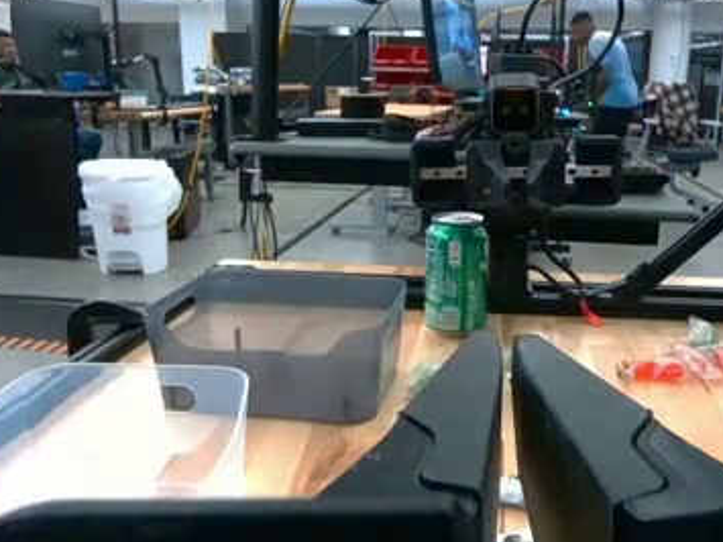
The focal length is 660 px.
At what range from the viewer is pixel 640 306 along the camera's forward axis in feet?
2.36

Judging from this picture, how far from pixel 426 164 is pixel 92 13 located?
457.3 cm

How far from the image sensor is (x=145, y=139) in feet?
15.82

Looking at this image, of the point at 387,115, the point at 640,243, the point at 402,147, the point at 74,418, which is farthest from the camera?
the point at 387,115

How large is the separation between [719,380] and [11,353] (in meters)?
2.88

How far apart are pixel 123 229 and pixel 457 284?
3.58 metres

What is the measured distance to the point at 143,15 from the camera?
16.710 feet

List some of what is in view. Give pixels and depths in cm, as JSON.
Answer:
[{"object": "green can", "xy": [457, 272], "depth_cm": 66.0}]

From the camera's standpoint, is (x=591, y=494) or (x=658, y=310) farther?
(x=658, y=310)

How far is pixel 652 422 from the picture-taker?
7.1cm

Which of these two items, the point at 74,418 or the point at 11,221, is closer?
the point at 74,418

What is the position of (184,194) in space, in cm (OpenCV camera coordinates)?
(-113.5, -50.1, 446.5)

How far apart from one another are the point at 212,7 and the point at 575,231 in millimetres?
4603

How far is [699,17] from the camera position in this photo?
4131mm

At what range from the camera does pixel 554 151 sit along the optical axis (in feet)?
1.78

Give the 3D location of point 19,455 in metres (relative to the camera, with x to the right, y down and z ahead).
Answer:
(-0.237, 0.129, 0.499)

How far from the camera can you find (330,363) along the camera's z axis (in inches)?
20.08

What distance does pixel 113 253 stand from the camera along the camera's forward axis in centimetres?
398.9
